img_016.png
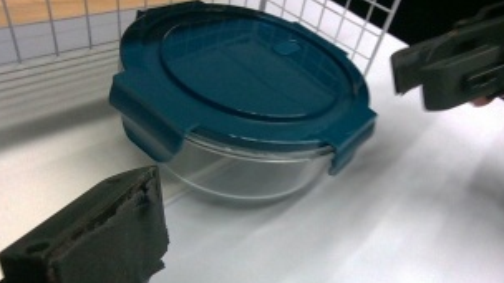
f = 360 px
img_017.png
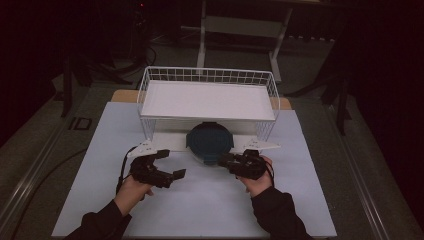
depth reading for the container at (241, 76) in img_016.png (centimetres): 20.6
